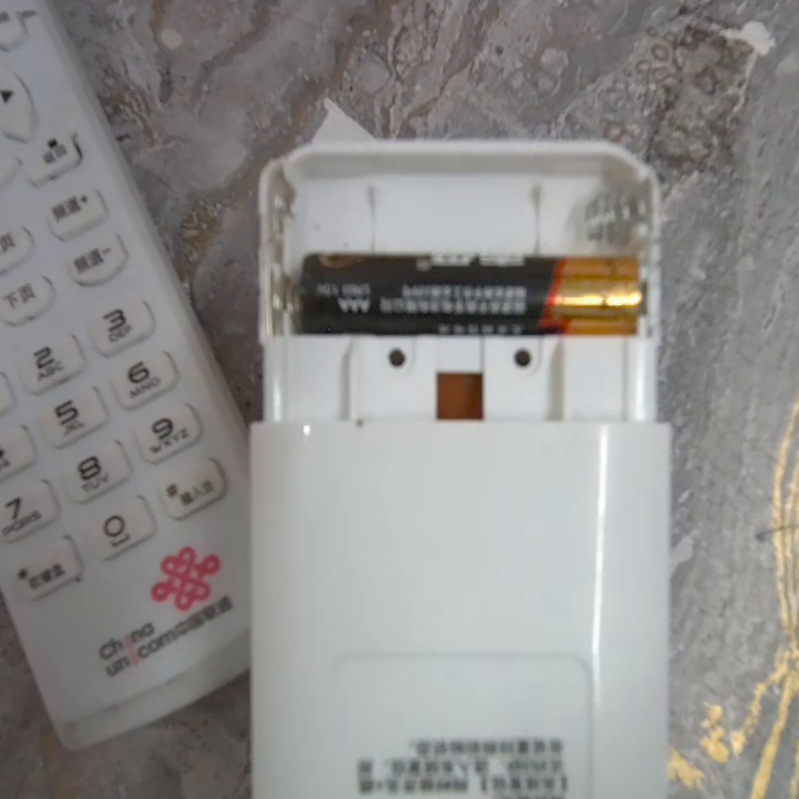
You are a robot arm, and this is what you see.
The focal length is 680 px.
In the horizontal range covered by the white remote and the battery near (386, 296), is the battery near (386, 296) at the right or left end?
right

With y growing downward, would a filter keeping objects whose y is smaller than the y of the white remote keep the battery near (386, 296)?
yes

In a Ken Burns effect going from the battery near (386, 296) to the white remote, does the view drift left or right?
left

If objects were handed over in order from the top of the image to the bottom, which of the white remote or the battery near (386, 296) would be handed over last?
the white remote

